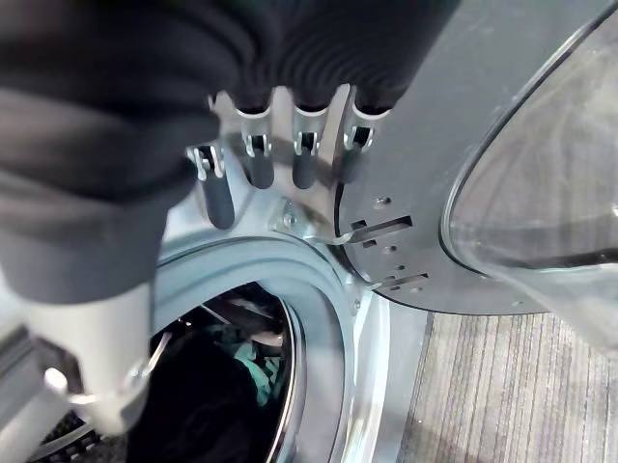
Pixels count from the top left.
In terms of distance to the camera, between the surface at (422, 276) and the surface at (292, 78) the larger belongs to the surface at (422, 276).
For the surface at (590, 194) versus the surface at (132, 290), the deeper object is the surface at (590, 194).
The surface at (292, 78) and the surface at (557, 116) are fifteen centimetres apart.
